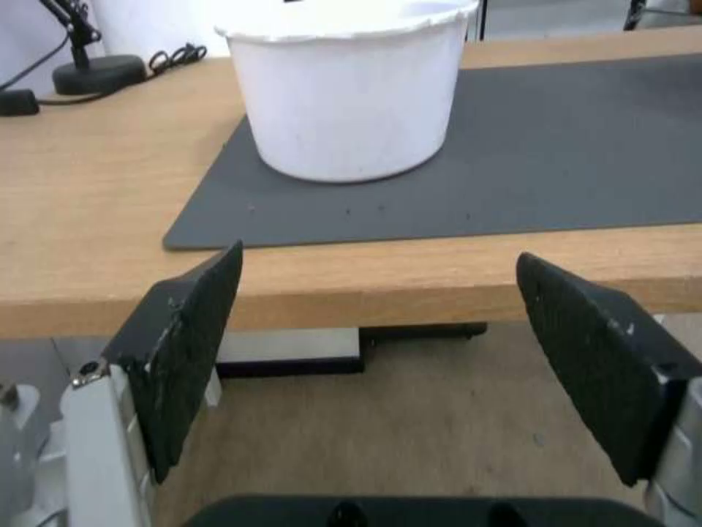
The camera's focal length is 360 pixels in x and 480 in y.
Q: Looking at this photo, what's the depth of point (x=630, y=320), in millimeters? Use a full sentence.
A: Point (x=630, y=320) has a depth from the camera of 85 millimeters.
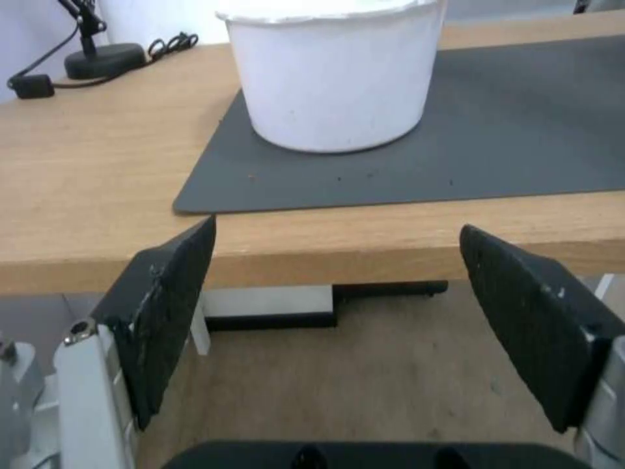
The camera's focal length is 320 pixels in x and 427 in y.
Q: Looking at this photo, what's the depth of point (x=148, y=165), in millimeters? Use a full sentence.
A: Point (x=148, y=165) has a depth from the camera of 326 millimeters.
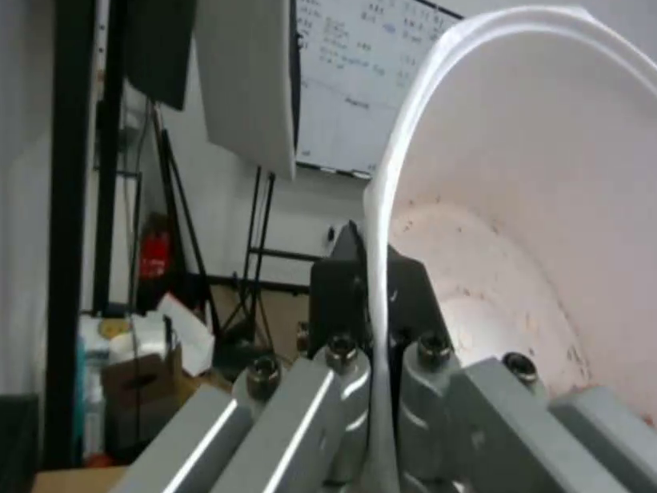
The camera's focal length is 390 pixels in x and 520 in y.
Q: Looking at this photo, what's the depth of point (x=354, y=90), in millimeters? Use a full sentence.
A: Point (x=354, y=90) has a depth from the camera of 2798 millimeters.
